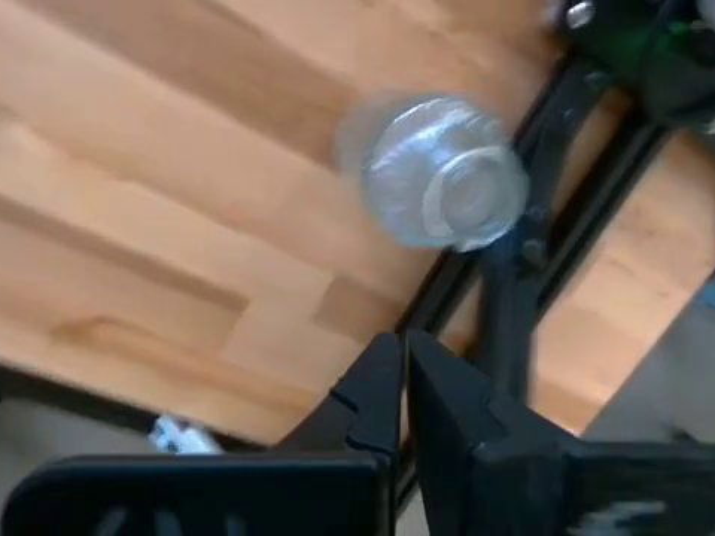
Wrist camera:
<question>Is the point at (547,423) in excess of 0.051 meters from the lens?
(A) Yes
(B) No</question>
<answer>A</answer>
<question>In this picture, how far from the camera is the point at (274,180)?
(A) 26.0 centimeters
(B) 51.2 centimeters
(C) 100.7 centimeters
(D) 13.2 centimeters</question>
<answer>A</answer>
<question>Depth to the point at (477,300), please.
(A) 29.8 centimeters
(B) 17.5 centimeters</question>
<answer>A</answer>
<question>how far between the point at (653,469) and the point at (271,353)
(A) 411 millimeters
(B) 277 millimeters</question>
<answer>B</answer>
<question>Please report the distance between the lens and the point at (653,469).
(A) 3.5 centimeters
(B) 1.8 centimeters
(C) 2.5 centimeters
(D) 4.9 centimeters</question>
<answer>A</answer>
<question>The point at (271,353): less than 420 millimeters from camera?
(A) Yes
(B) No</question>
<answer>A</answer>
